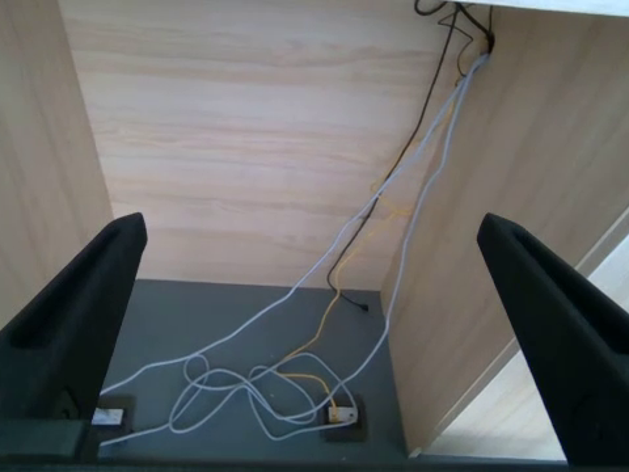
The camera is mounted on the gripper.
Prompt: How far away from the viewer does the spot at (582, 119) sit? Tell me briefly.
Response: Around 22.0 in.

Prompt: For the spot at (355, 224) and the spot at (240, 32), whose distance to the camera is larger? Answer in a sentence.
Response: The spot at (355, 224) is the farther one.

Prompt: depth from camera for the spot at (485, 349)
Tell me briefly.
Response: Close to 28.7 in.

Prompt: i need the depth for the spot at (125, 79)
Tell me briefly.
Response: Roughly 32.1 in from the viewpoint.

